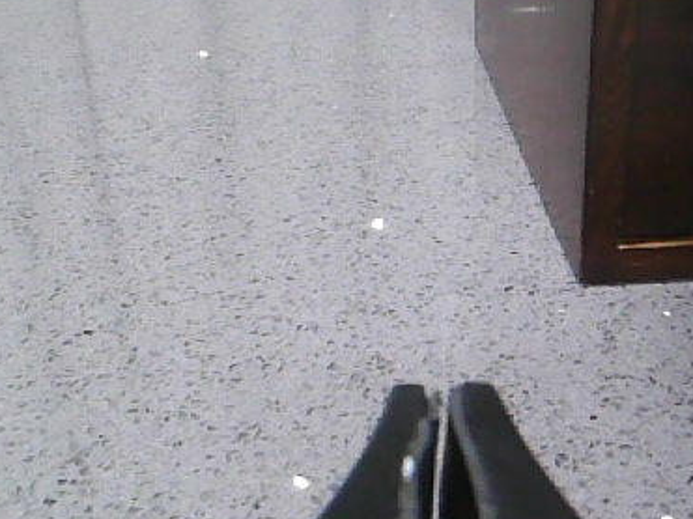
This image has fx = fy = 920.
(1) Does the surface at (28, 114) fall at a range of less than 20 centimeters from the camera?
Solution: no
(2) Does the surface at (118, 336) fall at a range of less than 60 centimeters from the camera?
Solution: yes
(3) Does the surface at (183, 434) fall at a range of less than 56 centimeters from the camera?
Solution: yes
